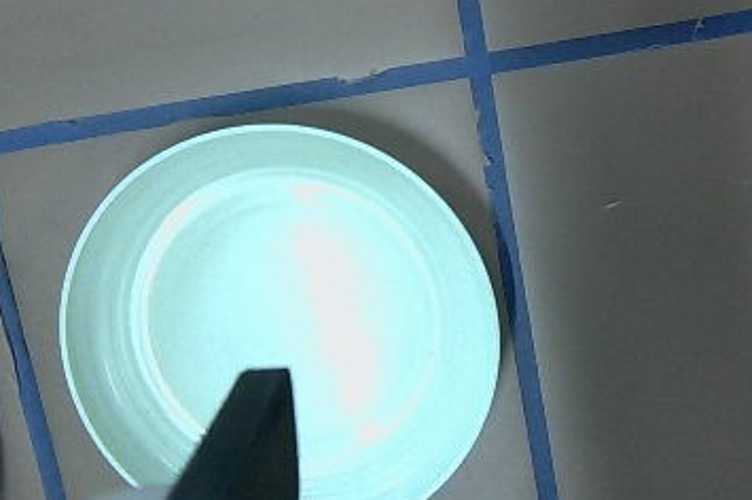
1. Would swinging the camera left bring the plate located at (259, 246) closer to the middle of the image?
[A] yes
[B] no
A
2. If arms enter from the left and right edges of the photo and the nearer arm always does the grasp, should the right arm take the plate located at (259, 246)?
[A] no
[B] yes
A
